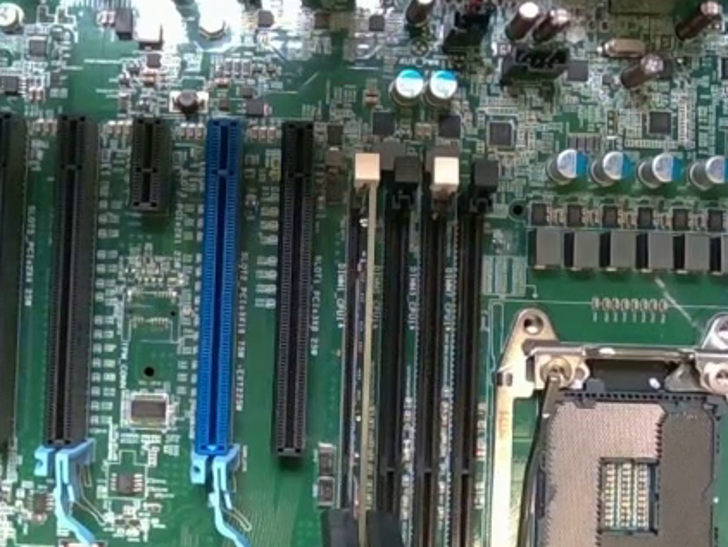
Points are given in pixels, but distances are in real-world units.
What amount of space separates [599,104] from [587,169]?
20 millimetres

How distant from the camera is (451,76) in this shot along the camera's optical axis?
0.617 feet

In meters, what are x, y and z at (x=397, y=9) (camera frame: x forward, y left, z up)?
(0.197, -0.009, 0.076)

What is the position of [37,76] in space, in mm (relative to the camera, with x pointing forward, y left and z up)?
(186, 93, 56)

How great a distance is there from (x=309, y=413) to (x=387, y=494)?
0.102ft

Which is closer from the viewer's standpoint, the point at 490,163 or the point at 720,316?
the point at 490,163

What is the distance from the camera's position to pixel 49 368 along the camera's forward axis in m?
0.18

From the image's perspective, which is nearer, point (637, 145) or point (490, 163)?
point (490, 163)

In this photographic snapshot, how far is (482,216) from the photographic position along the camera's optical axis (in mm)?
194

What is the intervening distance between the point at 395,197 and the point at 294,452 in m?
0.07

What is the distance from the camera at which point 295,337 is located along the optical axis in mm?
188

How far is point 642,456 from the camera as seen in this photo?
0.649 feet

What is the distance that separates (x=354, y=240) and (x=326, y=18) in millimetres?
65

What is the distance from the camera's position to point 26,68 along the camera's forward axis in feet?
0.61

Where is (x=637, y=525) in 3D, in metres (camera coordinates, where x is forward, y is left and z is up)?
(0.197, -0.076, -0.071)

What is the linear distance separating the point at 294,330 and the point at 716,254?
0.12 meters

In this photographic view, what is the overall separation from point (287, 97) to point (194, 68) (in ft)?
0.09

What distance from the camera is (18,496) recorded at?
181 mm

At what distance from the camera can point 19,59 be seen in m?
0.18

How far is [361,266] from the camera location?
0.19 metres
